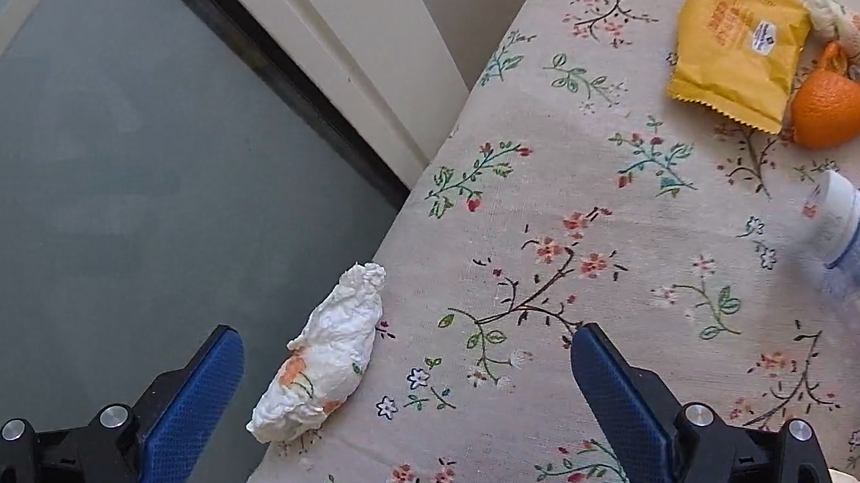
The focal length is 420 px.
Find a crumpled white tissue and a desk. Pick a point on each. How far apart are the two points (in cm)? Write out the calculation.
Crumpled white tissue: at (321, 363), depth ≈ 15.5 cm
Desk: at (545, 450), depth ≈ 13.1 cm
Gap across the image ≈ 9.0 cm
Depth gap = 15.5 - 13.1 = 2.4 cm
Distance = √(gap across the image² + depth gap²) = √(9.0² + 2.4²) = 9.3 cm
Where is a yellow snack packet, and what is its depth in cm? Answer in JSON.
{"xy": [736, 54], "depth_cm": 14.3}
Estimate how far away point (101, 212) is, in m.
0.113
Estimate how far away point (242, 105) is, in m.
0.147
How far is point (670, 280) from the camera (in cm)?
13.5
